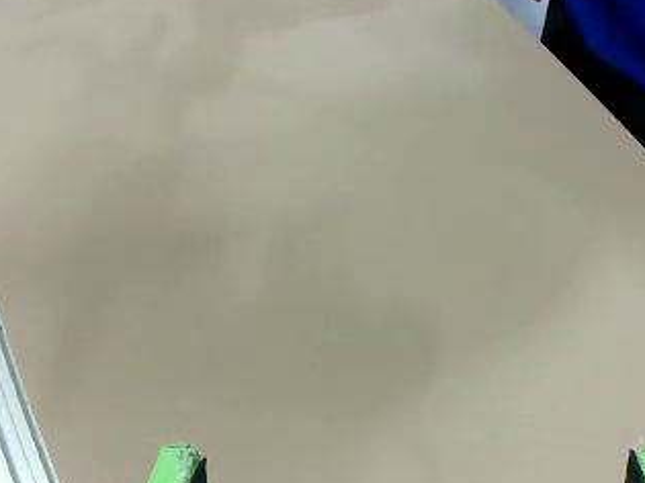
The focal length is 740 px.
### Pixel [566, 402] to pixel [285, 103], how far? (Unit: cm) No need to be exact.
Around 36 cm.

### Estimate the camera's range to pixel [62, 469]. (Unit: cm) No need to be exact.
That's 45 cm.

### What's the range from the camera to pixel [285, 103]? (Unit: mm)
Approximately 666 mm.

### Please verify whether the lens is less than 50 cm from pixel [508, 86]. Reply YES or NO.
NO.

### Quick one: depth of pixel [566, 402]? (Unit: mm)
510 mm or so.

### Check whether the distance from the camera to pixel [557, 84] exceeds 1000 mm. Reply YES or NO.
NO.

